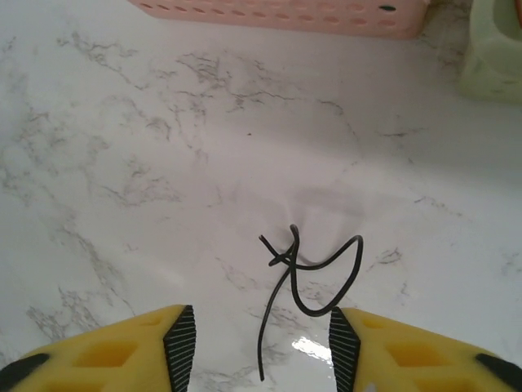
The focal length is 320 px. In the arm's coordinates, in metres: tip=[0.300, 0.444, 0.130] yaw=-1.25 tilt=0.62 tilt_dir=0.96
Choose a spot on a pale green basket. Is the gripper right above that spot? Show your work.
Pale green basket: pixel (502, 46)
Where the gripper would land: (336, 261)
Error right in the image ≈ 0.067 m
Error up in the image ≈ 0.080 m
Image right, in the arm's axes = (cos(yaw), sin(yaw)) = (cos(-1.25), sin(-1.25)) = (0.315, -0.949)
Image up, in the arm's axes = (-sin(yaw), cos(yaw)) = (0.949, 0.315)
Move = error right * image right + error up * image up = 0.067 * (0.315, -0.949) + 0.080 * (0.949, 0.315) = (0.097, -0.038) m
New position = tip + move = (0.300, 0.444) + (0.097, -0.038) = (0.397, 0.406) m
Distance to move = sqrt(0.097^2 + (-0.038)^2) = 0.104 m
Lined up (within 0.02 m)? 0.104 >= 0.02, so no
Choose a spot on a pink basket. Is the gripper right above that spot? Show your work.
Pink basket: pixel (373, 18)
Where the gripper would land: (336, 261)
Error right in the image ≈ 0.027 m
Error up in the image ≈ 0.126 m
Image right, in the arm's axes = (cos(yaw), sin(yaw)) = (cos(-1.25), sin(-1.25)) = (0.315, -0.949)
Image up, in the arm's axes = (-sin(yaw), cos(yaw)) = (0.949, 0.315)
Move = error right * image right + error up * image up = 0.027 * (0.315, -0.949) + 0.126 * (0.949, 0.315) = (0.128, 0.014) m
New position = tip + move = (0.300, 0.444) + (0.128, 0.014) = (0.428, 0.458) m
Distance to move = sqrt(0.128^2 + 0.014^2) = 0.129 m
Lined up (within 0.02 m)? 0.129 >= 0.02, so no
